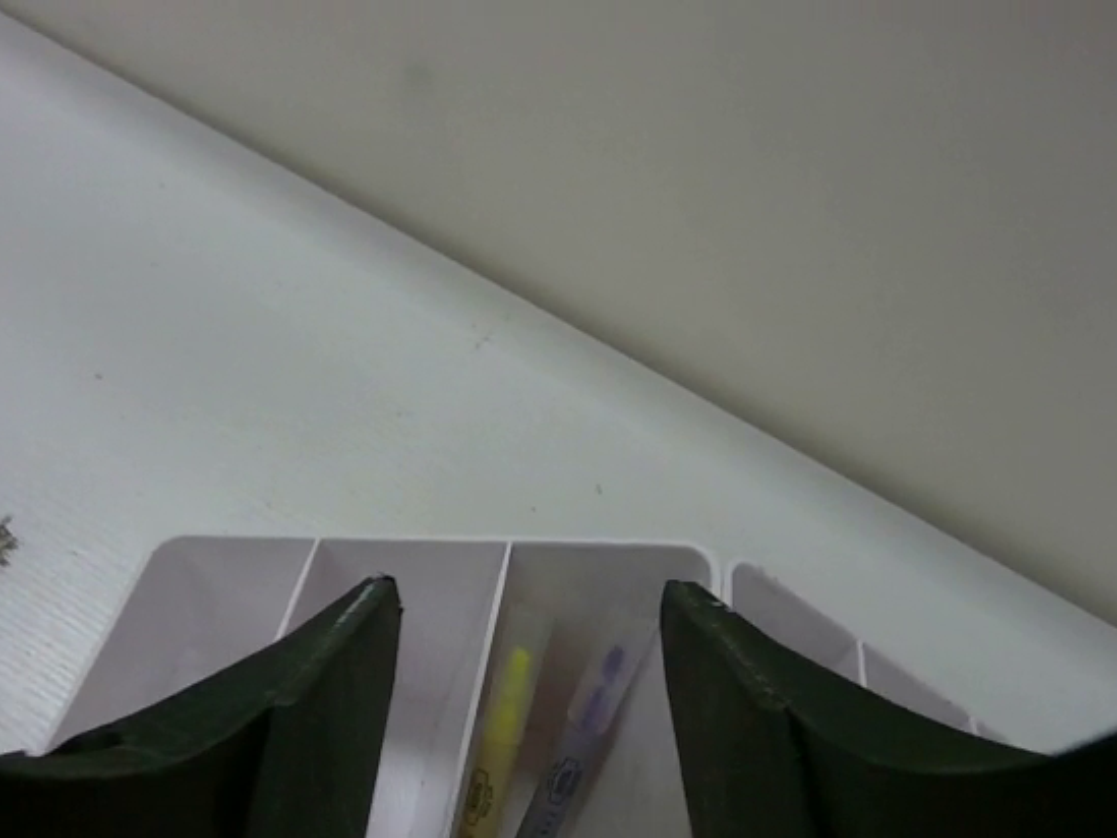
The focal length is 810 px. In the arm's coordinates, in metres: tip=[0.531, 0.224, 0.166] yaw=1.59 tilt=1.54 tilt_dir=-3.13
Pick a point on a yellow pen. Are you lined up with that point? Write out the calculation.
Yellow pen: at (530, 629)
Where the gripper would land if lowered straight down: (479, 695)
Offset right in the picture ≈ 0.017 m
Offset up in the picture ≈ 0.029 m
Picture right, in the arm's axes = (cos(yaw), sin(yaw)) = (cos(1.59), sin(1.59)) = (-0.019, 1.000)
Picture up, in the arm's axes = (-sin(yaw), cos(yaw)) = (-1.000, -0.019)
Move = offset right · picture right + offset up · picture up = 0.017 · (-0.019, 1.000) + 0.029 · (-1.000, -0.019) = (-0.029, 0.016) m
Goal = tip + move = (0.531, 0.224) + (-0.029, 0.016) = (0.502, 0.240) m
Length of the move = √((-0.029)² + 0.016²) = 0.033 m
Lined up (within 0.02 m)? 0.033 ≥ 0.02, so no
